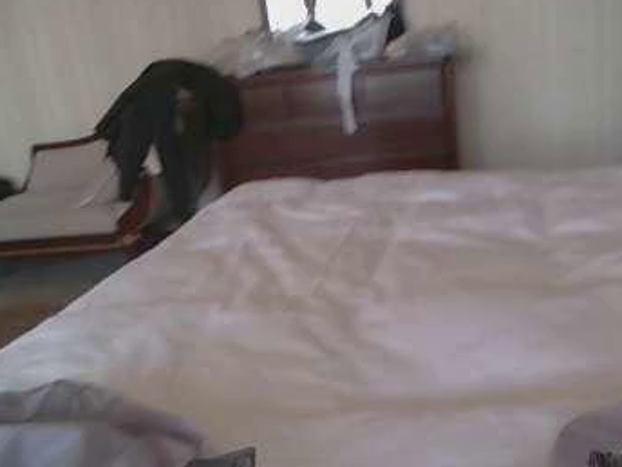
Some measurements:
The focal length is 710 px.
Given 8m, is point 58,187 nearer the camera than that?
[A] No
[B] Yes
B
Judging from the image, how far is point 335,33 from point 58,187?
[A] 1.84m
[B] 1.13m
A
Depth to point 335,33, please.
[A] 3.32m
[B] 4.91m
A
distance from camera to point 71,38?
[A] 9.62m
[B] 4.06m
[C] 6.25m
[D] 2.63m
B
